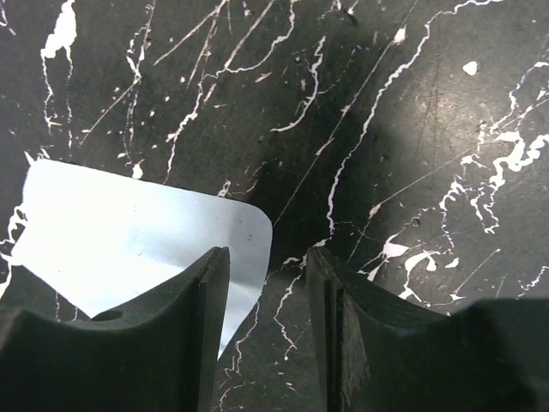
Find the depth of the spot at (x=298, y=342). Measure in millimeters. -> About 174 mm.
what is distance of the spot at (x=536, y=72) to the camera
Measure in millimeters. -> It's about 112 mm away.
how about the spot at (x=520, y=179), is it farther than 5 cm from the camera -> Yes.
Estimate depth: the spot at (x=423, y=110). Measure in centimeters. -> Maybe 12.4 cm.
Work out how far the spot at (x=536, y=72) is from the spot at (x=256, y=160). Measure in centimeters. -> About 10.5 cm.
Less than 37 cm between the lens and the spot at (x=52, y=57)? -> Yes.
